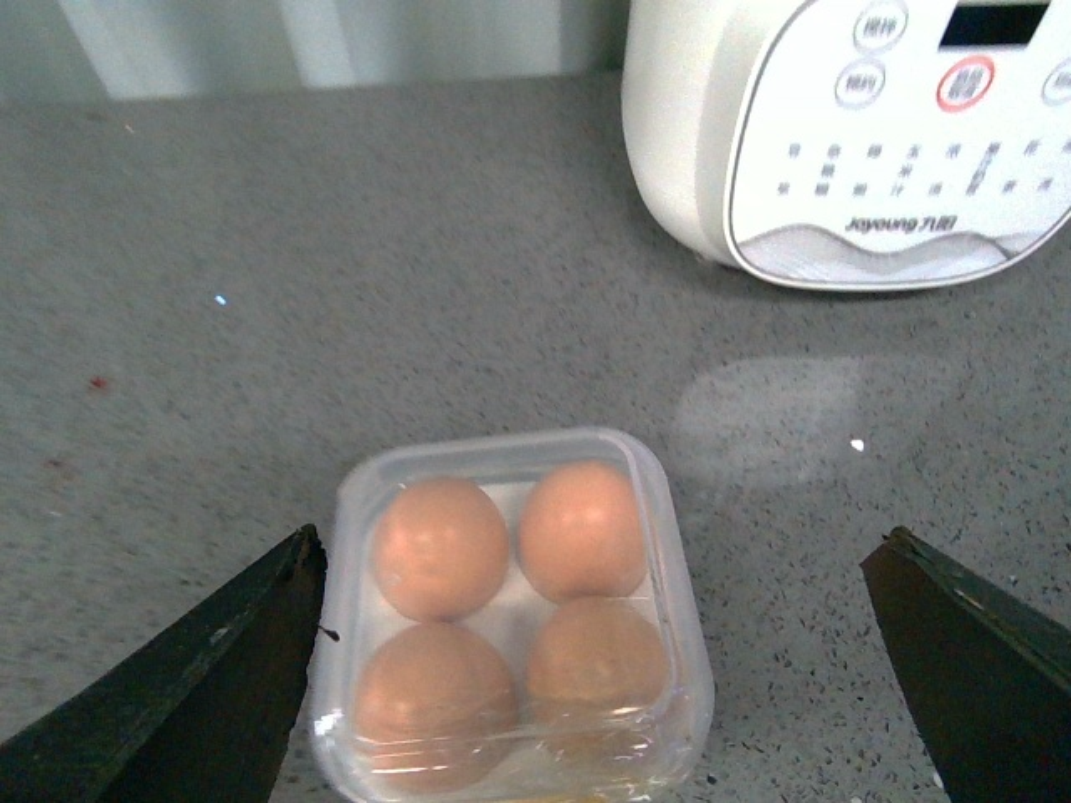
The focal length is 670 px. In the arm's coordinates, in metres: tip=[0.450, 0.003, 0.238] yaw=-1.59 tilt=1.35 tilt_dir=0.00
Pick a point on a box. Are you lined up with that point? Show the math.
Box: pixel (511, 611)
Where the gripper would land if it went straight down: (593, 765)
Offset right in the image ≈ -0.021 m
Offset up in the image ≈ 0.037 m
Image right, in the arm's axes = (cos(yaw), sin(yaw)) = (cos(-1.59), sin(-1.59)) = (-0.019, -1.000)
Image up, in the arm's axes = (-sin(yaw), cos(yaw)) = (1.000, -0.019)
Move = offset right * image right + offset up * image up = -0.021 * (-0.019, -1.000) + 0.037 * (1.000, -0.019) = (0.037, 0.020) m
Goal = tip + move = (0.450, 0.003) + (0.037, 0.020) = (0.487, 0.023) m
Length of the move = sqrt(0.037^2 + 0.020^2) = 0.042 m
Lined up (within 0.02 m)? 0.042 >= 0.02, so no
